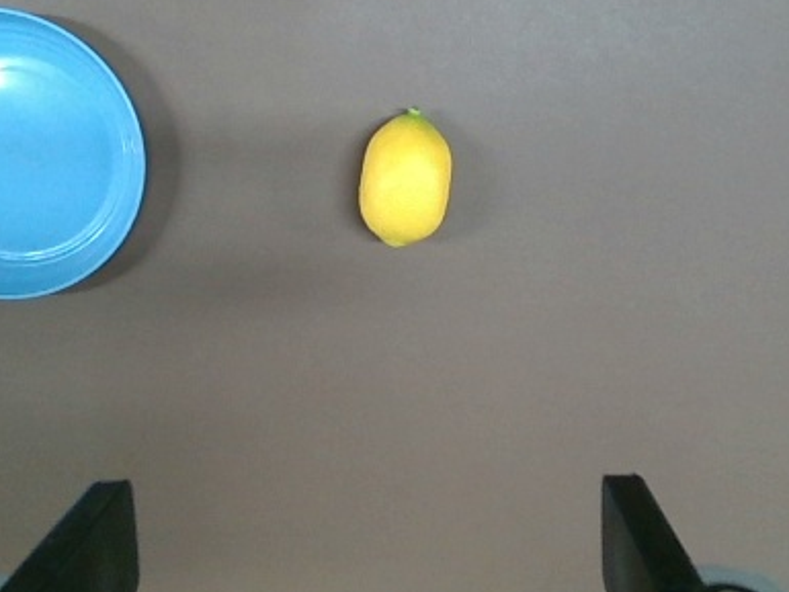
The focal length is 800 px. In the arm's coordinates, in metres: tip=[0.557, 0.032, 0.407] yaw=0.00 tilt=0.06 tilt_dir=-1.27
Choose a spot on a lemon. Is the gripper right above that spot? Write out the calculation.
Lemon: at (404, 181)
Spot straight below the gripper: (391, 195)
Gap right in the picture: about 0.009 m
Gap up in the picture: about 0.009 m
Picture right, in the arm's axes = (cos(yaw), sin(yaw)) = (cos(0.00), sin(0.00)) = (1.000, 0.000)
Picture up, in the arm's axes = (-sin(yaw), cos(yaw)) = (0.000, 1.000)
Move = gap right * picture right + gap up * picture up = 0.009 * (1.000, 0.000) + 0.009 * (0.000, 1.000) = (0.009, 0.009) m
Target = tip + move = (0.557, 0.032) + (0.009, 0.009) = (0.566, 0.041) m
Distance to move = sqrt(0.009^2 + 0.009^2) = 0.013 m
Lined up (within 0.02 m)? 0.013 < 0.02, so yes
